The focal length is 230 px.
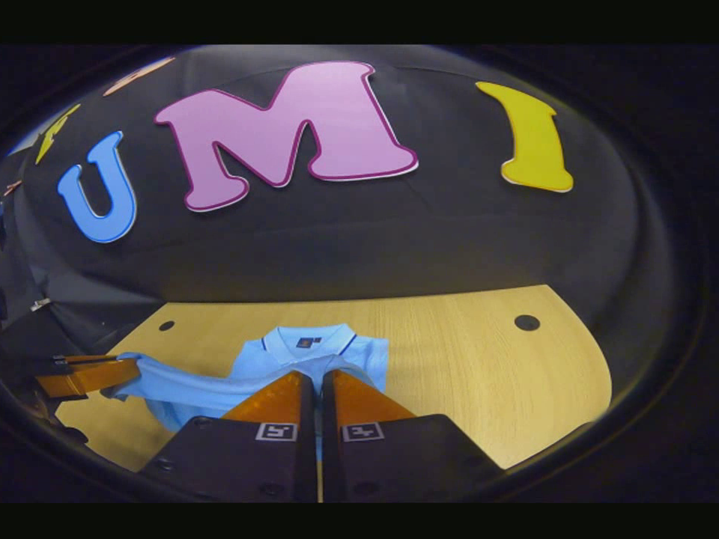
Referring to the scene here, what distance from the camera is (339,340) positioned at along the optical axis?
0.406 metres

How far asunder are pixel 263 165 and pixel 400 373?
423mm

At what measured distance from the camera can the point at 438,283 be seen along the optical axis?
1.585ft

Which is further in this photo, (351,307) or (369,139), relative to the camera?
(351,307)

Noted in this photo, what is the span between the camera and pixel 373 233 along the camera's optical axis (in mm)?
389

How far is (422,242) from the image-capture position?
403 millimetres

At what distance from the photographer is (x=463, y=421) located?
21.0 centimetres

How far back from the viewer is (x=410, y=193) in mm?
332

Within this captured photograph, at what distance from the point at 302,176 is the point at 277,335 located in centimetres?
34.8

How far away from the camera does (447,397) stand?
0.264 m

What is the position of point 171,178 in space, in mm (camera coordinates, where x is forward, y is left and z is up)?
(267, 328, 208)

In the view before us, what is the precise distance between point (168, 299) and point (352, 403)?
0.779 m

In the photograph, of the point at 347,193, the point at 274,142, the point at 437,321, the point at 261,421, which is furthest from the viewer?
the point at 437,321

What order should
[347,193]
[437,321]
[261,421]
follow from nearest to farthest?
[261,421] < [347,193] < [437,321]

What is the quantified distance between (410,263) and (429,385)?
25.8 cm

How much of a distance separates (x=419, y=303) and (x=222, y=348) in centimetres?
45.8

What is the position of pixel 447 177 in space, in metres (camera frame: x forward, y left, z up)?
(0.307, -0.148, 0.165)

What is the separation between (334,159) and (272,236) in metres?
0.197

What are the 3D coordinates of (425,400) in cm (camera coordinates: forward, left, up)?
(26.7, -11.0, -21.0)

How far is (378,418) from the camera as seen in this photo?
77 millimetres

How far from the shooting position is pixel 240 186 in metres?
0.304

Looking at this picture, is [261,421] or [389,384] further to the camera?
[389,384]
